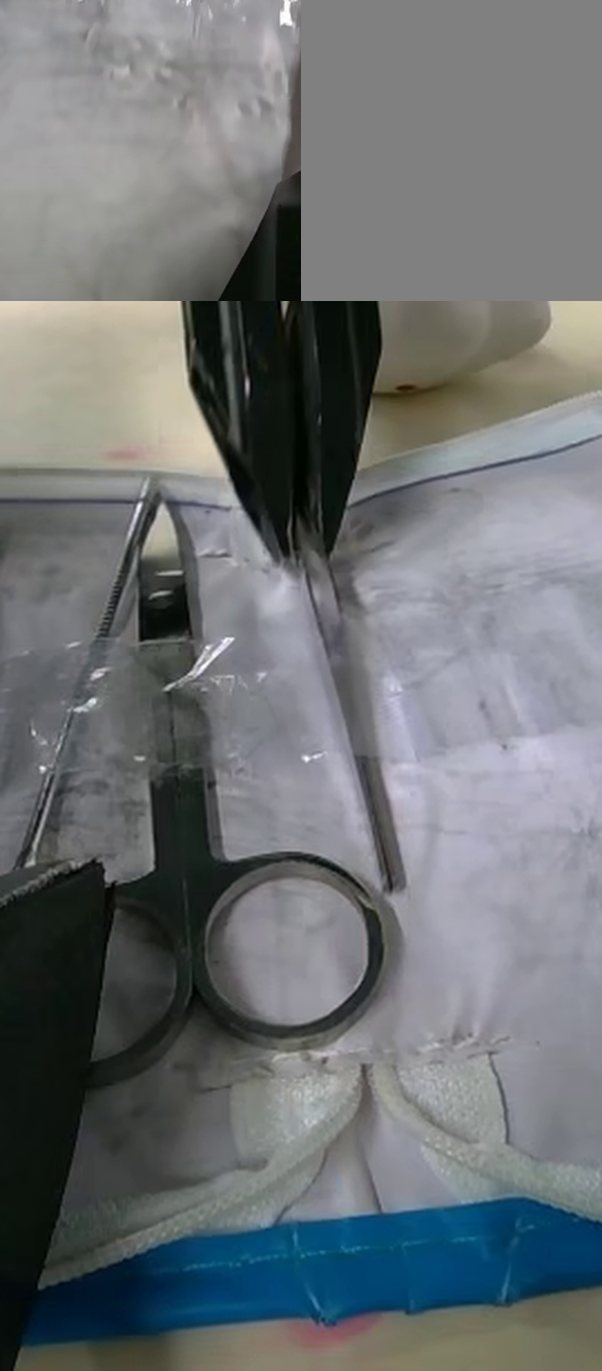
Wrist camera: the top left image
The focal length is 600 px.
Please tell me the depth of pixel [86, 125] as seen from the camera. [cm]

About 10.7 cm.

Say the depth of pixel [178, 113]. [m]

About 0.105 m.

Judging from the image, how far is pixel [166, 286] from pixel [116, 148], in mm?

About 25 mm.

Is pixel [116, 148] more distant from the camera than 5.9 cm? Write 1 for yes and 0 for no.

1

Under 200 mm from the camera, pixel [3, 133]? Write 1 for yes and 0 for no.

1

